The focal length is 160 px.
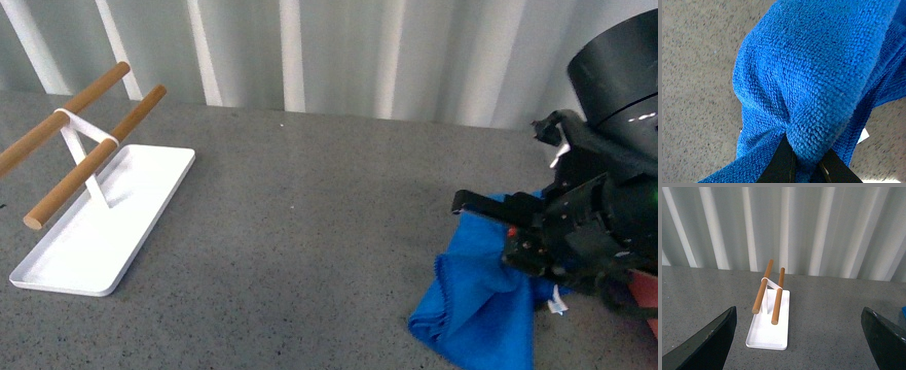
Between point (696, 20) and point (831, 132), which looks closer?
point (831, 132)

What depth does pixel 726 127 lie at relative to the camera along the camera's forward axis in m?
0.19

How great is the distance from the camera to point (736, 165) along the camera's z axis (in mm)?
84

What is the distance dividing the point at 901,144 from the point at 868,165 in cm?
3.7

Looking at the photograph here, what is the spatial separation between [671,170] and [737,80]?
0.19 m

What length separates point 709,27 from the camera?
192mm

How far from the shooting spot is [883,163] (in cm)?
15.0

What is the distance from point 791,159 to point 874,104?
0.10 metres

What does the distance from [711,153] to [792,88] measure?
6.56 inches

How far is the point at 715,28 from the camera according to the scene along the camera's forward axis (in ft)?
0.62

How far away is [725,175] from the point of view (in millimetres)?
80

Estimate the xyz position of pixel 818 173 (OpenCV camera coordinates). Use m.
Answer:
(0.015, 0.035, 0.065)

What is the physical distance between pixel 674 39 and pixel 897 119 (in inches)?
10.80

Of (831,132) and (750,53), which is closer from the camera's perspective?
(831,132)

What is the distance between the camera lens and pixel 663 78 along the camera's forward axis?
0.21m

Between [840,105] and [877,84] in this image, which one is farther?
[877,84]

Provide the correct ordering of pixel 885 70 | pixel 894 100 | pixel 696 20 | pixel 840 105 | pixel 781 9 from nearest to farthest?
1. pixel 840 105
2. pixel 781 9
3. pixel 885 70
4. pixel 894 100
5. pixel 696 20

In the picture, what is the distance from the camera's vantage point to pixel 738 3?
0.600ft

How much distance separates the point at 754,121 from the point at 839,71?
74 mm

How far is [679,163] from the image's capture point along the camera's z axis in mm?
201

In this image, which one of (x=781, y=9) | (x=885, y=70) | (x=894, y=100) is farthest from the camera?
(x=894, y=100)

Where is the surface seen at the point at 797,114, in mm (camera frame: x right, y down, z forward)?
(6, 10, 71)

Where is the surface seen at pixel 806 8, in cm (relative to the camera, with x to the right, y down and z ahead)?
(1.2, -4.6, 8.6)
